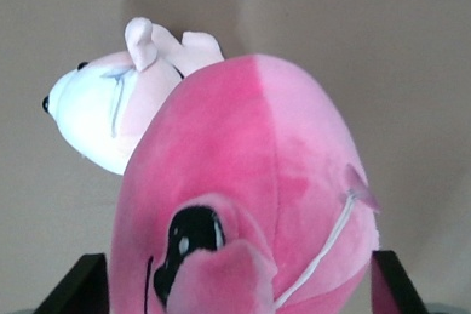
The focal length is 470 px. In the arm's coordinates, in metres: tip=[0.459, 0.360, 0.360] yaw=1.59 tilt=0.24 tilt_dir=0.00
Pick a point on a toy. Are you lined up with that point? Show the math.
Toy: at (244, 161)
Going straight down, the gripper lands at: (239, 261)
Gap right in the image: about 0.003 m
Gap up in the image: about 0.039 m
Image right, in the arm's axes = (cos(yaw), sin(yaw)) = (cos(1.59), sin(1.59)) = (-0.019, 1.000)
Image up, in the arm's axes = (-sin(yaw), cos(yaw)) = (-1.000, -0.019)
Move = gap right * image right + gap up * image up = 0.003 * (-0.019, 1.000) + 0.039 * (-1.000, -0.019) = (-0.039, 0.002) m
Goal = tip + move = (0.459, 0.360) + (-0.039, 0.002) = (0.420, 0.362) m
Distance to move = sqrt((-0.039)^2 + 0.002^2) = 0.039 m
Lined up (within 0.02 m)? 0.039 >= 0.02, so no
